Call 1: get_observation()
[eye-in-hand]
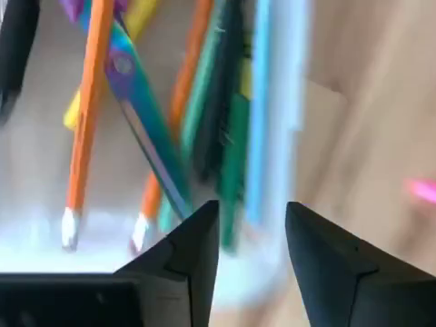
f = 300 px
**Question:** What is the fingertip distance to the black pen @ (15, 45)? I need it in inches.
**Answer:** 4.7 inches

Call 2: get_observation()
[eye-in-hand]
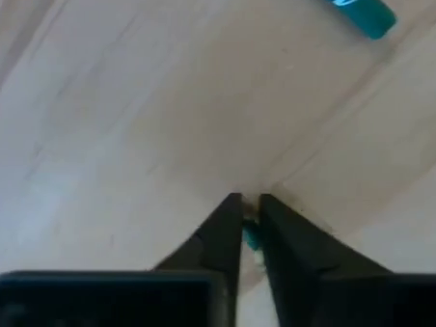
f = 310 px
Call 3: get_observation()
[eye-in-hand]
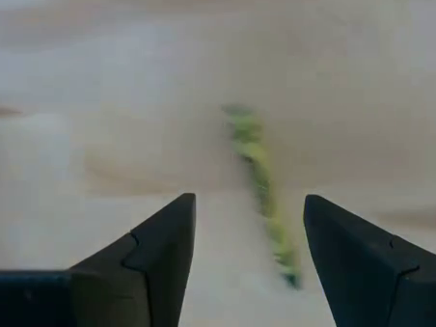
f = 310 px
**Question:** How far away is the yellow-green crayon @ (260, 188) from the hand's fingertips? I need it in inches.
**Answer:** 1.4 inches

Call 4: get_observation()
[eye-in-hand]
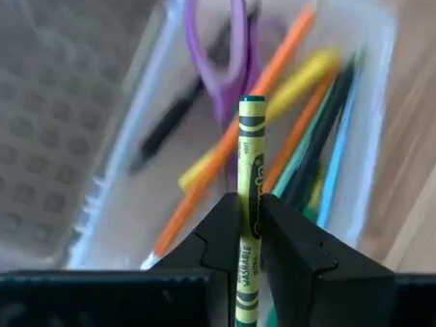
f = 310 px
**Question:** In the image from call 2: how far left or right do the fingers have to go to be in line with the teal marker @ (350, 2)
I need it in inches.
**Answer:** 0.9 inches to the right

